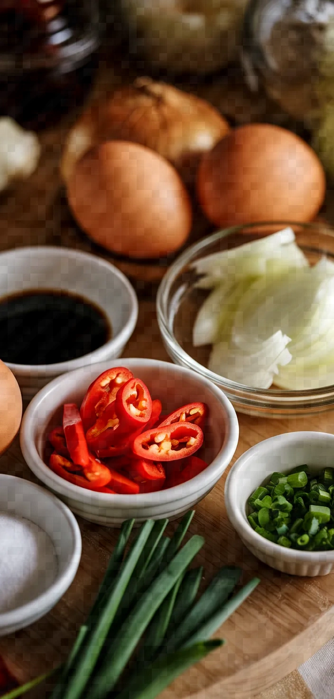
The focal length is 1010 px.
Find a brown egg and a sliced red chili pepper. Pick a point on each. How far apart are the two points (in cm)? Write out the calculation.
Brown egg: at (260, 177), depth ~ 49.4 cm
Sliced red chili pepper: at (168, 442), depth ~ 39.6 cm
Offset in the image plane ~ 12.9 cm
Depth offset = 49.4 - 39.6 = 9.8 cm
Straight-line distance = sqrt(offset in the image plane**2 + depth offset**2) = sqrt(12.9**2 + 9.8**2) = 16.2 cm
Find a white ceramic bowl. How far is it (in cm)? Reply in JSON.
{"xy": [171, 399], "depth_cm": 42.6}
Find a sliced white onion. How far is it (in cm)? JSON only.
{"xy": [251, 361], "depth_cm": 43.3}
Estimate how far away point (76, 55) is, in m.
0.594
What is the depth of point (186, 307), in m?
0.491
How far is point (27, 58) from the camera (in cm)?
58.0
